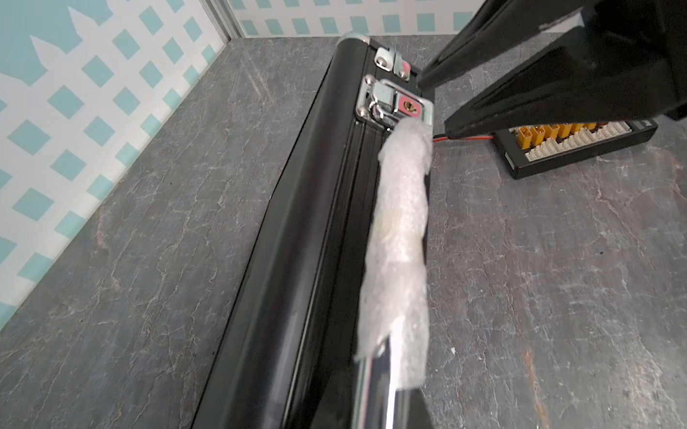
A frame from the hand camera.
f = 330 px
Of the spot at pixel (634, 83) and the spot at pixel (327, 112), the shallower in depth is the spot at pixel (634, 83).
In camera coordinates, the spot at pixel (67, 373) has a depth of thirty-five centimetres.
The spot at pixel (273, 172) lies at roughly forty-two centimetres from the camera.
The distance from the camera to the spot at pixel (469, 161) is thirty-four centimetres.
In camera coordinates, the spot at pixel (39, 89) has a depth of forty-four centimetres.
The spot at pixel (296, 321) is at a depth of ten centimetres.
